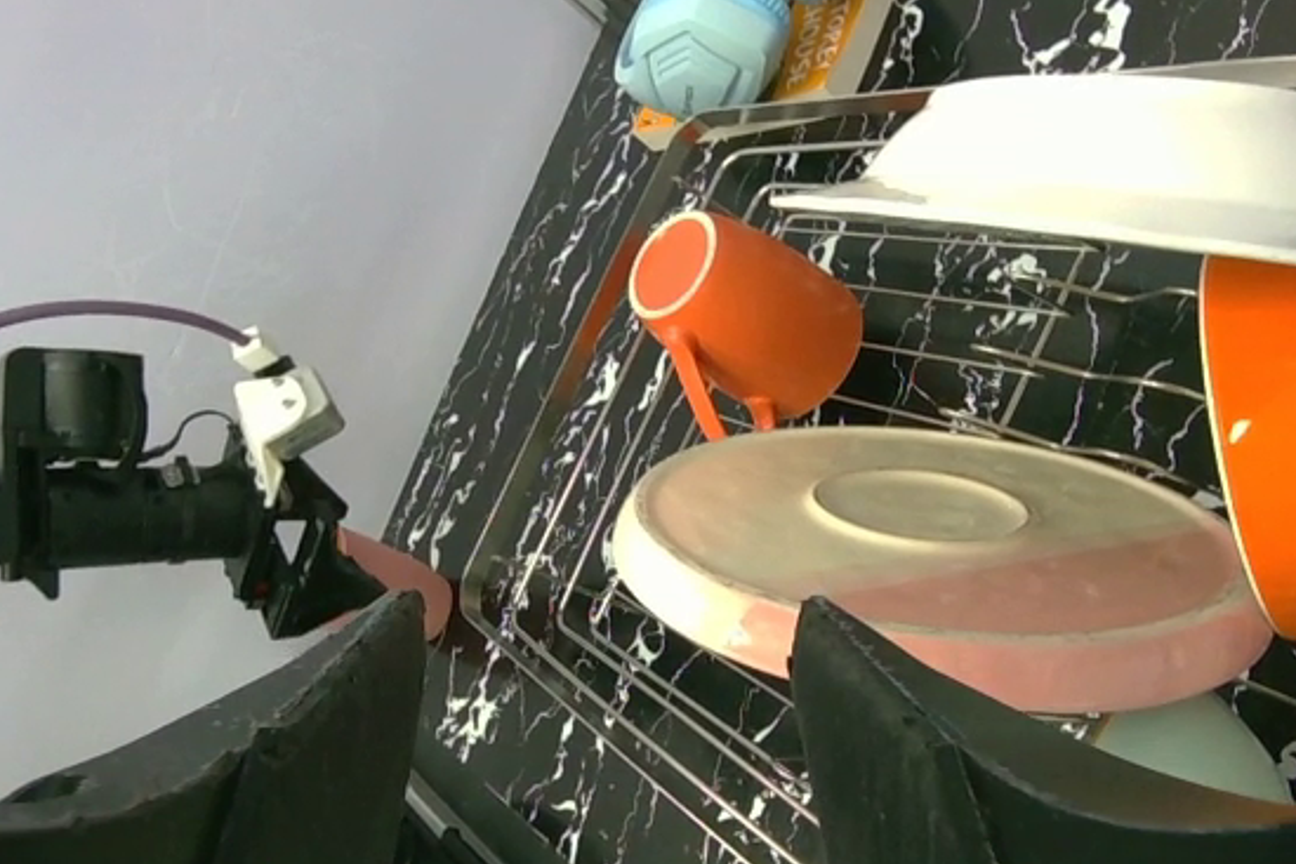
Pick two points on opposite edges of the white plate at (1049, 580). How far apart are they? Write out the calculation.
True size ≈ 18.3 cm
Edge pixels: (618, 520), (1259, 610)
Apparent size = √((1259 - 618)² + (610 - 520)²) = 647 px
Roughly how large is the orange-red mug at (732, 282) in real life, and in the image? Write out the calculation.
True size ≈ 11.6 cm
Edge pixels: (692, 212), (805, 410)
Apparent size = √((805 - 692)² + (410 - 212)²) = 228 px
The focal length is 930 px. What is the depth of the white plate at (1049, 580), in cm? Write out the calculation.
Depth = focal length × true size / apparent size = 930 × 18.3 / 647 = 26.3 cm
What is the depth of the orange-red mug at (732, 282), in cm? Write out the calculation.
Depth = focal length × true size / apparent size = 930 × 11.6 / 228 = 47.3 cm
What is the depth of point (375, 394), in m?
0.895
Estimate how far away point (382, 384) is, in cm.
89.7
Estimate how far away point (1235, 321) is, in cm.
23.5
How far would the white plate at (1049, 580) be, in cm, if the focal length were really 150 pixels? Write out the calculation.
Depth = focal length × true size / apparent size = 150 × 18.3 / 647 = 4.2 cm
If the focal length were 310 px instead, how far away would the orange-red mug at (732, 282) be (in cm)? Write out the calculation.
Depth = focal length × true size / apparent size = 310 × 11.6 / 228 = 15.8 cm
